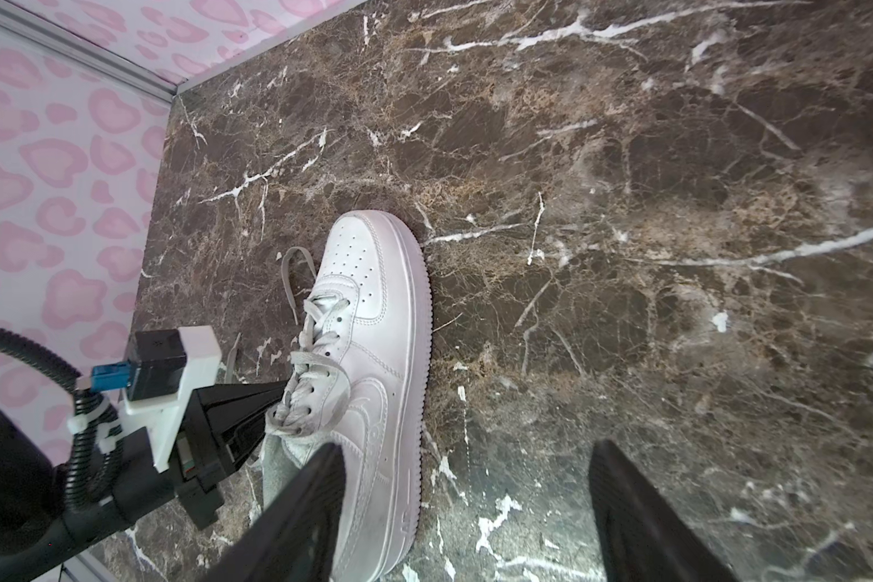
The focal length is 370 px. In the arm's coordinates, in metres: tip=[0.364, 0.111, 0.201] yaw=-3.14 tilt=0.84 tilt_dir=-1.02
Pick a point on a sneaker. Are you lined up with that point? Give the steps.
Sneaker: at (361, 360)
Where the gripper would land if lowered straight down: (601, 383)
Offset right in the picture ≈ -0.163 m
Offset up in the picture ≈ 0.013 m
Picture right, in the arm's axes = (cos(yaw), sin(yaw)) = (cos(-3.14), sin(-3.14)) = (-1.000, -0.002)
Picture up, in the arm's axes = (-sin(yaw), cos(yaw)) = (0.002, -1.000)
Move = offset right · picture right + offset up · picture up = -0.163 · (-1.000, -0.002) + 0.013 · (0.002, -1.000) = (0.163, -0.013) m
Goal = tip + move = (0.364, 0.111) + (0.163, -0.013) = (0.527, 0.098) m
Distance to move = √(0.163² + (-0.013)²) = 0.164 m
Lined up (within 0.02 m)? 0.164 ≥ 0.02, so no
